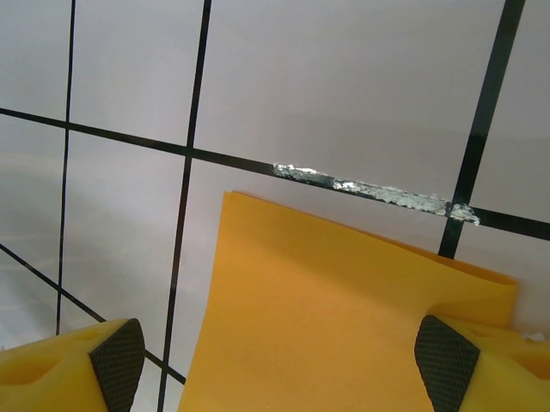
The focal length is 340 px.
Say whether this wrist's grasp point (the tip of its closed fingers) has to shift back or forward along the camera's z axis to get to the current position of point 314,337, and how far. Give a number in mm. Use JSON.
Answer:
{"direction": "forward", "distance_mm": 19}

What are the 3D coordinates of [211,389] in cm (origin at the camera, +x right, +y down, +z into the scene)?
(-2.6, 7.5, 14.1)

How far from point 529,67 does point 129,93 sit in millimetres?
151

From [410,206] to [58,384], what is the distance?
0.089 m

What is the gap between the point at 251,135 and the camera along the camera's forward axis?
0.121 m

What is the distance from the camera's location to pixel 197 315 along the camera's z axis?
0.143 metres

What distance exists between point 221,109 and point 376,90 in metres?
0.058

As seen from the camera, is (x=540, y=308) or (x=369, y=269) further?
(x=369, y=269)

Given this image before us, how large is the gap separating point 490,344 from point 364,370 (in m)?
0.043

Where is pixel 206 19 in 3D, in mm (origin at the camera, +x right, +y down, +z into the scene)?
(-26, -73, 128)

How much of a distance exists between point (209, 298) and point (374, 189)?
80mm

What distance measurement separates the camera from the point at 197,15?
131mm

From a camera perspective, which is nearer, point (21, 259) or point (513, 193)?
point (513, 193)

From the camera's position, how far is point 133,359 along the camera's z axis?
0.088 meters

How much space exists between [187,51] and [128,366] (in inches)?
4.51

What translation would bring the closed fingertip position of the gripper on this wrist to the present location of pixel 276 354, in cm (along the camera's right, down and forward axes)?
(-0.1, 1.7, 2.8)

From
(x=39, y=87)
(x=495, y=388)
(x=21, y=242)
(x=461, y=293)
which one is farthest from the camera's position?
(x=21, y=242)

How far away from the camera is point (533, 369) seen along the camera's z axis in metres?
0.070

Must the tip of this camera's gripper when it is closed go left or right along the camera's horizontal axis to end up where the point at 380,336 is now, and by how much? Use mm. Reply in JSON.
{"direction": "right", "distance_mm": 29}

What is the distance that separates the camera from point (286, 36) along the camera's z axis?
110mm

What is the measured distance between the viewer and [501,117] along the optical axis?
3.17 inches

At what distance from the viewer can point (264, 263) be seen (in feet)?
0.398

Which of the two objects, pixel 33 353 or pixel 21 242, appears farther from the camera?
pixel 21 242

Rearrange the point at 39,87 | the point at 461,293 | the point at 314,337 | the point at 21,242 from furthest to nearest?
1. the point at 21,242
2. the point at 39,87
3. the point at 314,337
4. the point at 461,293

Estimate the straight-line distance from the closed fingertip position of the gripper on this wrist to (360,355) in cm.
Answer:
2.9

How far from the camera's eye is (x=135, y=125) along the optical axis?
0.513 ft

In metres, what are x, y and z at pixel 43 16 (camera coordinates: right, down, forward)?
(-0.134, -0.112, 0.195)
